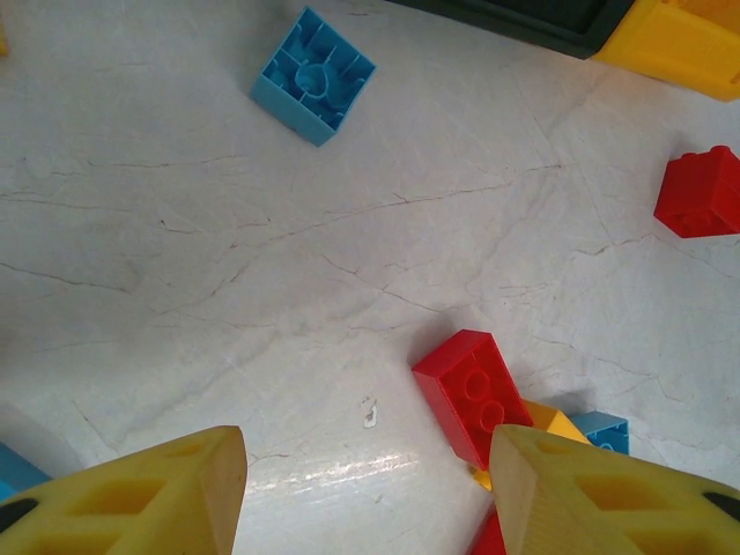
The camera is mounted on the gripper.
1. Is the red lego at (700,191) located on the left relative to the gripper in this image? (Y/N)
N.
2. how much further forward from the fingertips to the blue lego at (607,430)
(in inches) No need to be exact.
About 4 in.
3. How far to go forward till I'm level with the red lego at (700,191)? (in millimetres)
About 180 mm.
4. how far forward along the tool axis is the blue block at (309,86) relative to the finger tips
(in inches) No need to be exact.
About 4 in.
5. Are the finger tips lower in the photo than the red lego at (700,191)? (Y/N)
Y.
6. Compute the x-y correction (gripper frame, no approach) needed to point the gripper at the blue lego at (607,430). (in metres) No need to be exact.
Right 0.12 m, then down 0.09 m.
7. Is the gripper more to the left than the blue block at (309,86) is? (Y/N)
N.
